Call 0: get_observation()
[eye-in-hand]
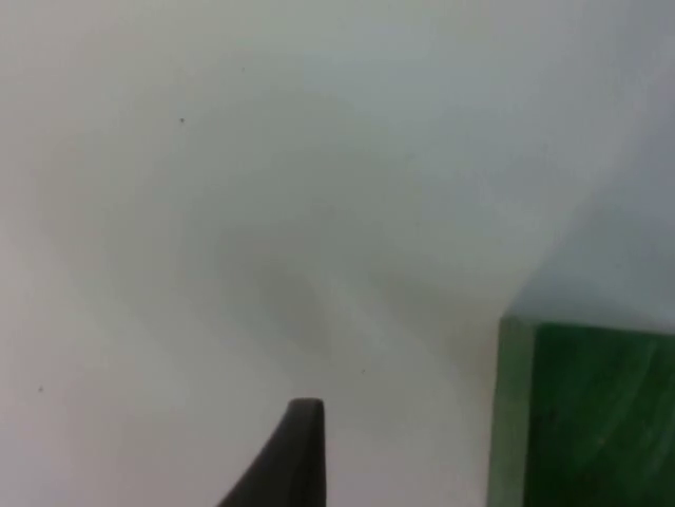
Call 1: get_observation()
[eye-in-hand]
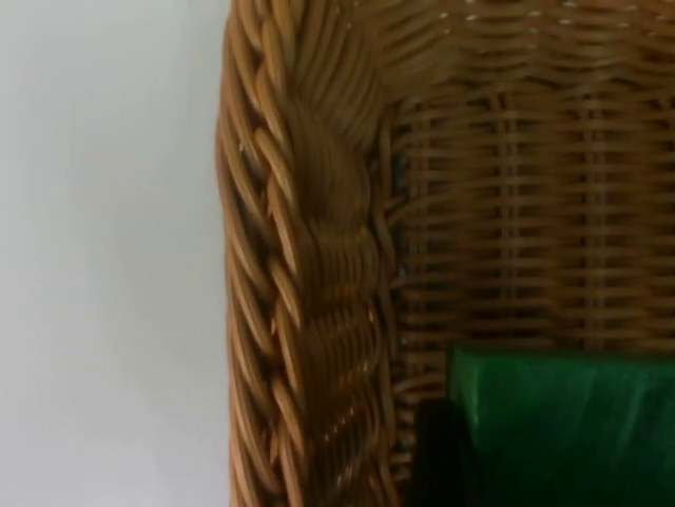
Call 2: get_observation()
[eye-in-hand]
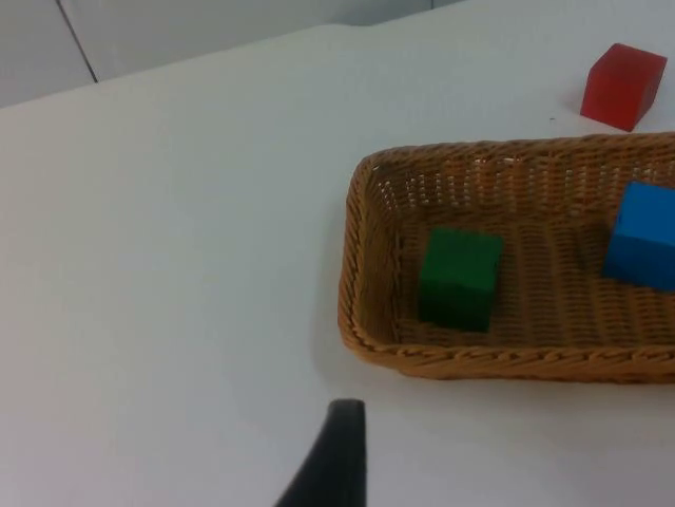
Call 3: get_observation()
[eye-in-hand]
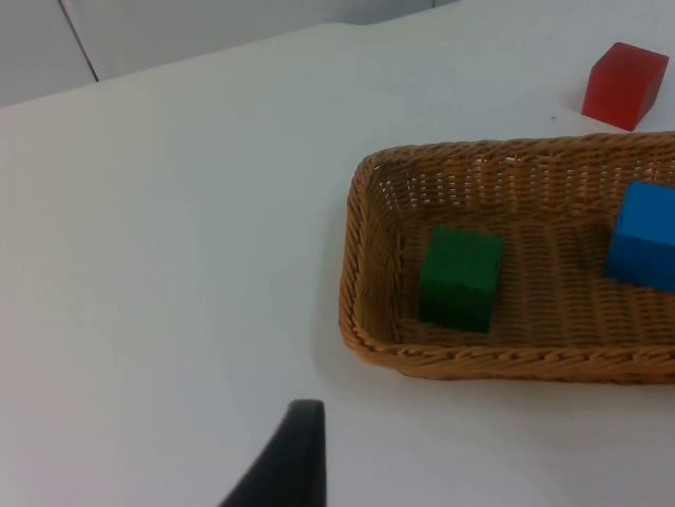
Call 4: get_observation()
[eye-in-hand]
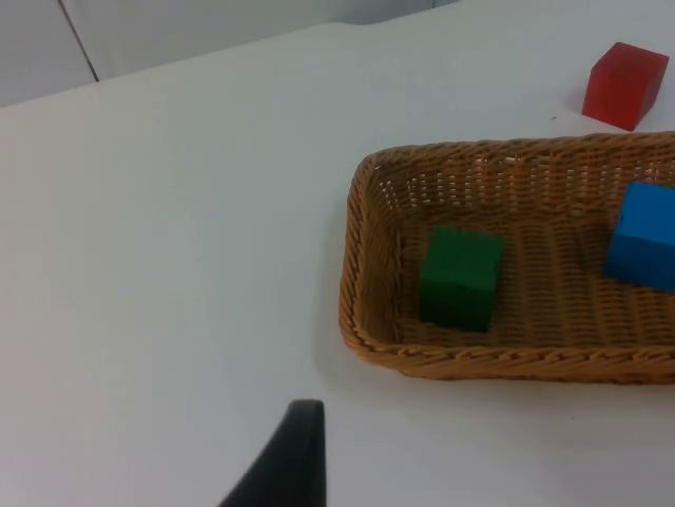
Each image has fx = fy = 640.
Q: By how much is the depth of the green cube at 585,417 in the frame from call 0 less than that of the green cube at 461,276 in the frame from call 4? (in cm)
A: 31.8 centimetres.
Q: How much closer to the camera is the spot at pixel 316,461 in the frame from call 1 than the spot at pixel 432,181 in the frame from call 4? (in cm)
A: 37.5 centimetres.
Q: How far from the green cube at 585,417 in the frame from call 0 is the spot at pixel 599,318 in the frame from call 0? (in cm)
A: About 5.2 centimetres.
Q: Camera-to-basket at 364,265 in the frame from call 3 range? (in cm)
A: About 43.3 centimetres.
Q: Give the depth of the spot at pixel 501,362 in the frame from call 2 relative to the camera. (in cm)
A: About 37.8 centimetres.
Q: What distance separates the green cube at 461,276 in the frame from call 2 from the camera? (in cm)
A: About 42.0 centimetres.
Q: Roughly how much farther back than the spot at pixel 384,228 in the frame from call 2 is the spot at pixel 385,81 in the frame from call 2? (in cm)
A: About 16.5 centimetres.
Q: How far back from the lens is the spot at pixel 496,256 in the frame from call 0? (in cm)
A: About 15.2 centimetres.
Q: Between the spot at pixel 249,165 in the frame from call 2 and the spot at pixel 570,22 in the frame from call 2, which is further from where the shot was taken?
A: The spot at pixel 570,22 in the frame from call 2.
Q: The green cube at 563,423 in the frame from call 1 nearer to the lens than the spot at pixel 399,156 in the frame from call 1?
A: Yes.
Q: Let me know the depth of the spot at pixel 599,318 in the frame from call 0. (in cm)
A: About 14.8 centimetres.
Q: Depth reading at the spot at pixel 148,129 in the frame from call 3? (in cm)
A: About 65.4 centimetres.
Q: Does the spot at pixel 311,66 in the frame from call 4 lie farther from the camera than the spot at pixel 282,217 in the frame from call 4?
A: Yes.
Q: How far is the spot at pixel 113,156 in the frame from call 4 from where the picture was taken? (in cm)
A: About 63.3 centimetres.
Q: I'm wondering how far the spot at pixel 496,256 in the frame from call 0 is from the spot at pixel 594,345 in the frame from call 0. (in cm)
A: About 5.2 centimetres.
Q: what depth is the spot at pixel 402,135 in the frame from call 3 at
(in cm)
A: About 60.8 centimetres.
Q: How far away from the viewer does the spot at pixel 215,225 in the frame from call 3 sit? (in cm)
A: About 55.7 centimetres.
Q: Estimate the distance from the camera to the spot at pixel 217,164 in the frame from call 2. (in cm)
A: About 61.0 centimetres.
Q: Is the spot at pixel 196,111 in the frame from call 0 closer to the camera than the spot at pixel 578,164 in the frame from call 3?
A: Yes.
